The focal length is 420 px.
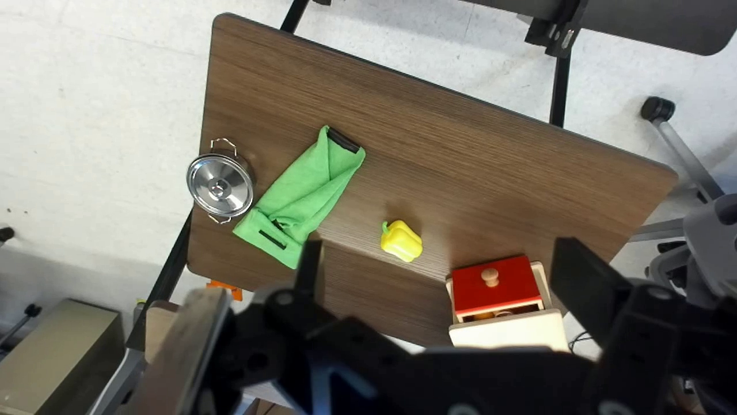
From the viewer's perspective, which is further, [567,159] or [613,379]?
[567,159]

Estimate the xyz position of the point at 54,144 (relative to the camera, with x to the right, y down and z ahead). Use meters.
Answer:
(-1.185, -0.242, 1.596)

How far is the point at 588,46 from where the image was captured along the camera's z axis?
113.5 cm

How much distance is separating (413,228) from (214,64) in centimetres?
35.7

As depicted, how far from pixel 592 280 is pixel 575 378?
5.6 centimetres

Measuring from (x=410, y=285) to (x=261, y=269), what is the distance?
0.257m

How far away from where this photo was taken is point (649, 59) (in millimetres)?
1128

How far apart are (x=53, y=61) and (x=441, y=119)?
4.879 ft

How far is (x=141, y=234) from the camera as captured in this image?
1.780 m

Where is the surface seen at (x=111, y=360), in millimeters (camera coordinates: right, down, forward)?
(-1404, 825, 2305)

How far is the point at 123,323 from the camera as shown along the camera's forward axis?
7.189 ft

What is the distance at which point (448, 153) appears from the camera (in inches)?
22.47

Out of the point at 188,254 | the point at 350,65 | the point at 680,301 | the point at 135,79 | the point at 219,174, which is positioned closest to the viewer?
the point at 680,301

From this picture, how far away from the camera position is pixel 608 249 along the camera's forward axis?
613mm

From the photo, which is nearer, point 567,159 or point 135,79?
point 567,159

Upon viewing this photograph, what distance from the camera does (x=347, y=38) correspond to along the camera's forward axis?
1.220 m

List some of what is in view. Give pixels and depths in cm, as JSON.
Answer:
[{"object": "lidded metal pot", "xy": [219, 184], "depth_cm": 60.4}, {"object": "yellow pepper", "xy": [401, 240], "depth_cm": 62.1}, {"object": "brown table", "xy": [460, 143], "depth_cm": 56.2}, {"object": "green towel", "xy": [304, 190], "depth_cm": 62.1}, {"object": "red drawer", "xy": [496, 282], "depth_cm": 61.9}]

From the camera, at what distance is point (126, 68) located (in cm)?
138.9
